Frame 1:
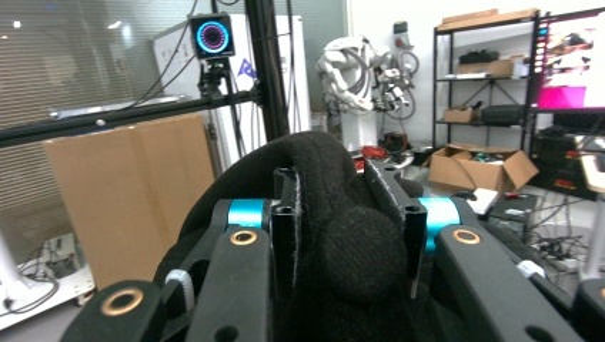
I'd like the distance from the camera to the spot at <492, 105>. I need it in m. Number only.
2.76
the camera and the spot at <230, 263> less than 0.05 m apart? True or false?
false
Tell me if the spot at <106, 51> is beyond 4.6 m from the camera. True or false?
false
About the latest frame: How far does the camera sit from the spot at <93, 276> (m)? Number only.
1.59
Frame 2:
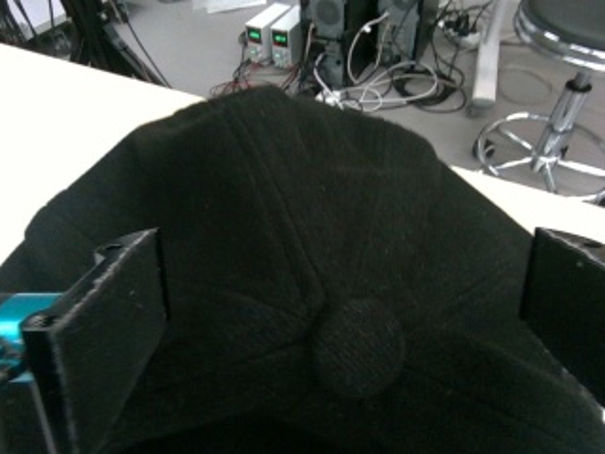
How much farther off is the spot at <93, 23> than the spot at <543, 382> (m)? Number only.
1.05
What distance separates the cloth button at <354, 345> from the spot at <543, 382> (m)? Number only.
0.04
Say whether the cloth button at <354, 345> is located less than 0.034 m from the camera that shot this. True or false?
false
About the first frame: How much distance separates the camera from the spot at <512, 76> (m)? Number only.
2.49
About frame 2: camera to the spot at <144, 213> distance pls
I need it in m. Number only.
0.14
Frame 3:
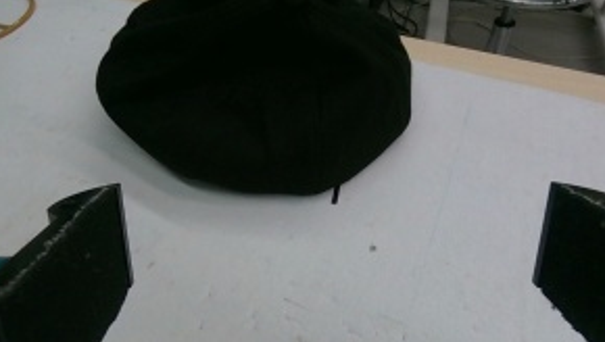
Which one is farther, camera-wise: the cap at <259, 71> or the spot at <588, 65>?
spot at <588, 65>
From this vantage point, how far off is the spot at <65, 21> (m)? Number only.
0.48
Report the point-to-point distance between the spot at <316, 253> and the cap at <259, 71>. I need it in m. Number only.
0.12
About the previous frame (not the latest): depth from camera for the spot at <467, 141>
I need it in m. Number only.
1.26
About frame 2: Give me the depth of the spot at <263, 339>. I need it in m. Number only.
0.09
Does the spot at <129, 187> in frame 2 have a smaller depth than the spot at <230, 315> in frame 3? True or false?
true
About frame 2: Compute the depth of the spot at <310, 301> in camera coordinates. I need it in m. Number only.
0.09
